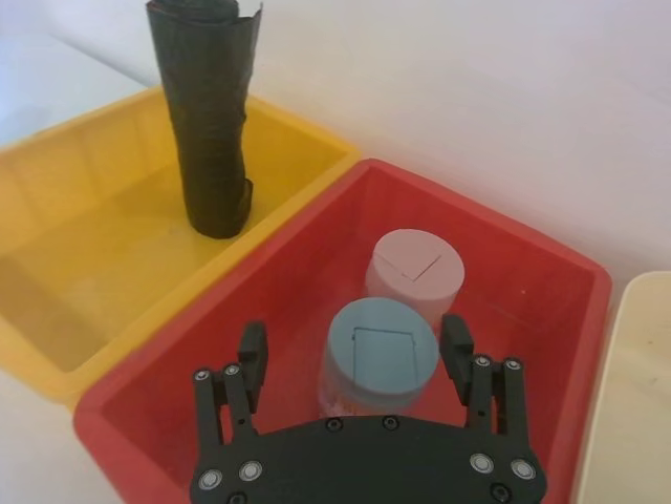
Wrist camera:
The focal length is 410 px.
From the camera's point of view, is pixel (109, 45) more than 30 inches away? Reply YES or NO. NO.
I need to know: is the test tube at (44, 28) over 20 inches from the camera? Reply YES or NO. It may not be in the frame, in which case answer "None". None
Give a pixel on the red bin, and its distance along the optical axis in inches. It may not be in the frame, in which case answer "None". (524, 285), 11 inches
